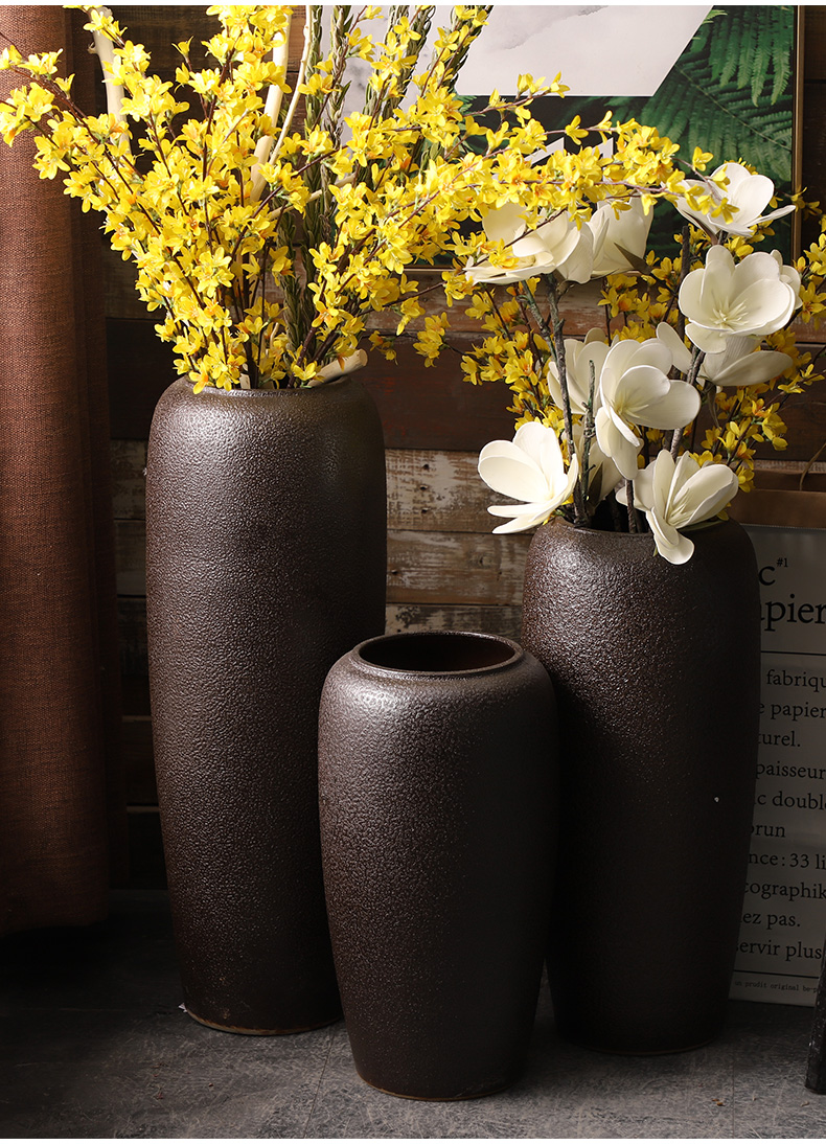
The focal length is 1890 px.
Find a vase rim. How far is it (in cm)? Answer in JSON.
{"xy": [626, 534], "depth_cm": 170.2}
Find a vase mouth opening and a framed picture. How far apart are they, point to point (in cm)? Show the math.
Vase mouth opening: at (438, 653), depth ≈ 177.5 cm
Framed picture: at (664, 81), depth ≈ 190.9 cm
Gap in the image plane ≈ 61.7 cm
Depth gap = 190.9 - 177.5 = 13.4 cm
Total distance = √(gap in the image plane² + depth gap²) = √(61.7² + 13.4²) = 63.1 cm
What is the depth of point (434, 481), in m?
2.05
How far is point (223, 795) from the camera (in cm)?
176.0
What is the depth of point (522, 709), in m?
1.63
